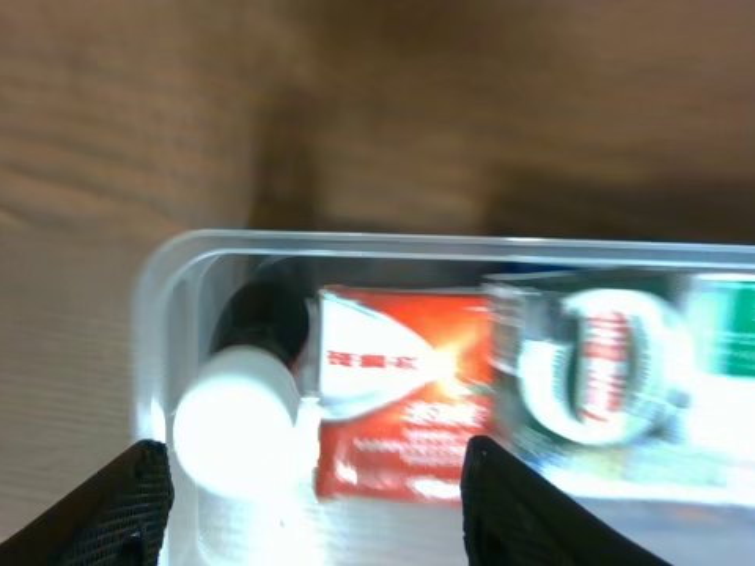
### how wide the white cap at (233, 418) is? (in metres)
0.028 m.

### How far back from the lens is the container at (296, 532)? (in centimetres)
25.5 cm.

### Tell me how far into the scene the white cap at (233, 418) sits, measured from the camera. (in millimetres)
118 mm.

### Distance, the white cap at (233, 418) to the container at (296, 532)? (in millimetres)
166 mm.

